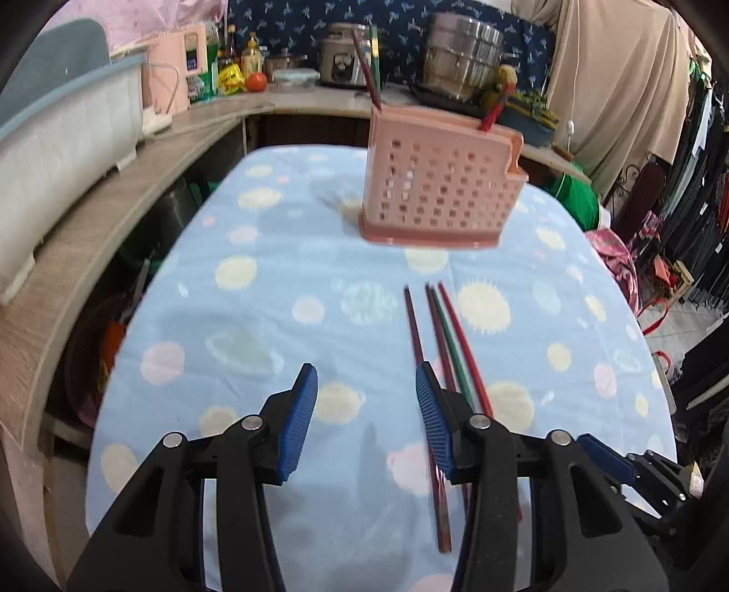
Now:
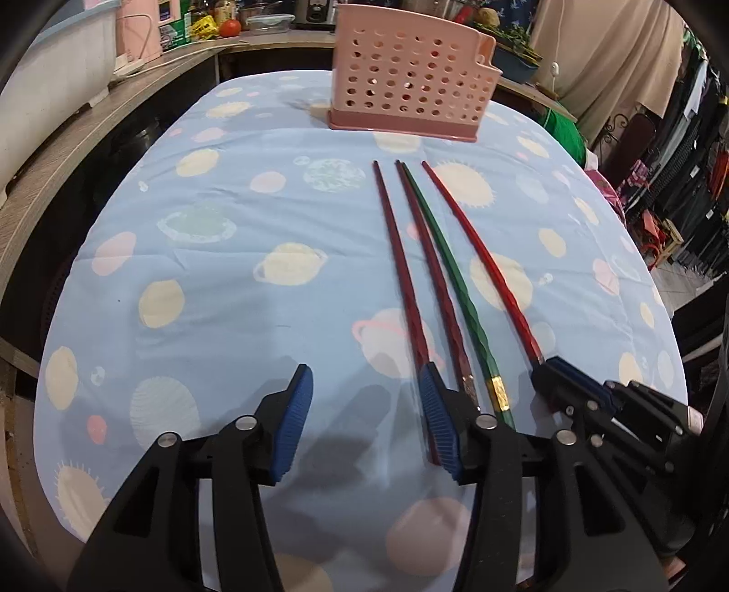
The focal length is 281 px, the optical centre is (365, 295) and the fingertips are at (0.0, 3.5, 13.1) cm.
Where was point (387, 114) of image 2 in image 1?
[417, 228]
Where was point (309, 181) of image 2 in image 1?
[347, 312]
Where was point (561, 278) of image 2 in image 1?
[562, 394]
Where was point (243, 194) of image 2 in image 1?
[286, 322]
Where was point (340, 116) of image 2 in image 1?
[373, 228]
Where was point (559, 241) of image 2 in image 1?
[565, 354]
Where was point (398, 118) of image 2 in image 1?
[428, 232]
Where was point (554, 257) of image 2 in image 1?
[559, 373]
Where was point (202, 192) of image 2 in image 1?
[246, 312]
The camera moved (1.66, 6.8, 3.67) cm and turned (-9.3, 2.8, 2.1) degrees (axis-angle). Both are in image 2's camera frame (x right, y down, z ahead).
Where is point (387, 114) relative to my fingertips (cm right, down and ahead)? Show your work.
Match in image 1: (417, 228)
Lens distortion: too large to triangulate
Depth ≈ 25.3 cm
Right of the camera ≈ 2.3 cm
Down from the camera ≈ -19.3 cm
Offset = (right, down, depth) - fingertips = (2.3, -19.3, 25.3) - (0.0, 3.5, 13.1) = (2.3, -22.8, 12.2) cm
Would closing now pinch that exact spot? no
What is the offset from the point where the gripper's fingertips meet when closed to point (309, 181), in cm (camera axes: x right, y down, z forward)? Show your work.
Match in image 1: (347, 312)
Lens distortion: too large to triangulate
Depth ≈ 21.2 cm
Right of the camera ≈ -4.5 cm
Down from the camera ≈ -9.2 cm
Offset = (right, down, depth) - fingertips = (-4.5, -9.2, 21.2) - (0.0, 3.5, 13.1) = (-4.5, -12.7, 8.1) cm
Would closing now pinch that exact spot? no
